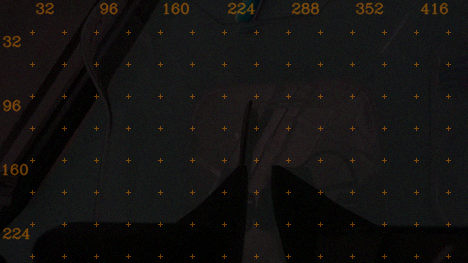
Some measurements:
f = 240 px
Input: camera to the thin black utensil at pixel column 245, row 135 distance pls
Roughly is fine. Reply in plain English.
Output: Measured from the camera, the thin black utensil at pixel column 245, row 135 is 190mm away.
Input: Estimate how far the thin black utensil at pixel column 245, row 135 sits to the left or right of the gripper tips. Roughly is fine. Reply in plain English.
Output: The lateral offset of the thin black utensil at pixel column 245, row 135 from the gripper fingertips is 3mm to the left.
